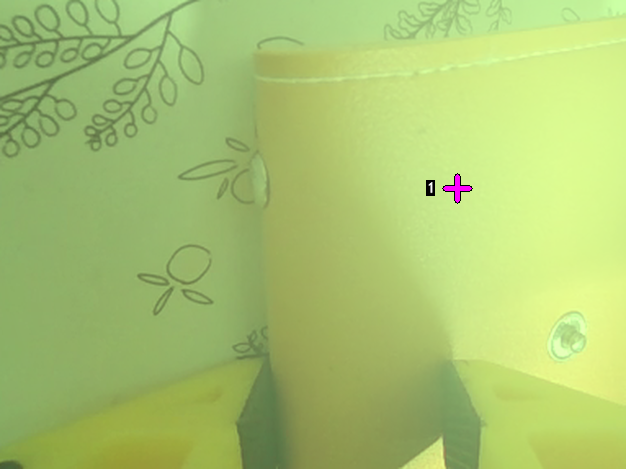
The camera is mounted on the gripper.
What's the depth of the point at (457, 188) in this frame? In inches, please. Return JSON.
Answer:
{"value_in": 3.4}
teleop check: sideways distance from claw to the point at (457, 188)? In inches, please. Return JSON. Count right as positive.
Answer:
{"right_in": 0.5}
